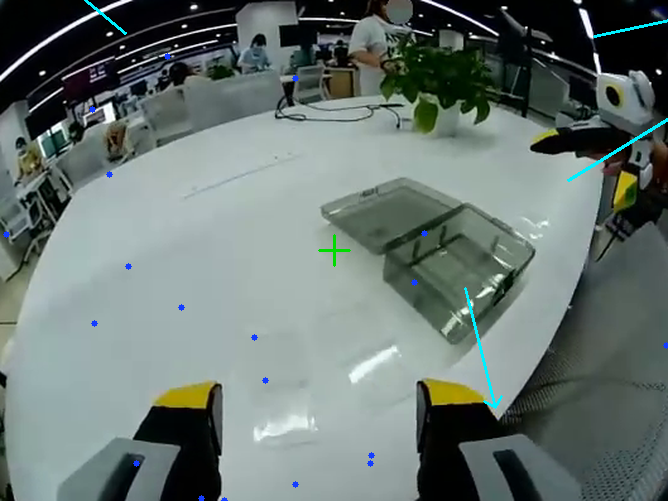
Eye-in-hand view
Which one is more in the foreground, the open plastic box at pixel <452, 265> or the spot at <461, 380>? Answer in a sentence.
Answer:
In this photo, of the open plastic box at pixel <452, 265> and the spot at <461, 380>, the one closer to the camera is the spot at <461, 380>.
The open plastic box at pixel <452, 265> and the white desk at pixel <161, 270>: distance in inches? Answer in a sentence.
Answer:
The white desk at pixel <161, 270> lies at a distance from the open plastic box at pixel <452, 265> of about 15 inches.
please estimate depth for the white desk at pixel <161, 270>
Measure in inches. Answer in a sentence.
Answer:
Relative to the camera, the white desk at pixel <161, 270> sits at a depth of 12 inches.
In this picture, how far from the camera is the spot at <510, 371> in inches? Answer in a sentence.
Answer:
Measured from the camera, the spot at <510, 371> is 8 inches away.
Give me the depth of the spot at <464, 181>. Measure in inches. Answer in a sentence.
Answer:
The distance from the camera to the spot at <464, 181> is 19 inches.
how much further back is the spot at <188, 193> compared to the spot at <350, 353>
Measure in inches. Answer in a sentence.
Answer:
Behind the spot at <350, 353>, at a greater camera distance, sits the spot at <188, 193>, by 10 inches.
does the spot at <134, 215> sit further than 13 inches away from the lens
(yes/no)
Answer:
Yes.
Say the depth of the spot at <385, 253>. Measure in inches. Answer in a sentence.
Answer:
The spot at <385, 253> appears at a camera distance of 10 inches.
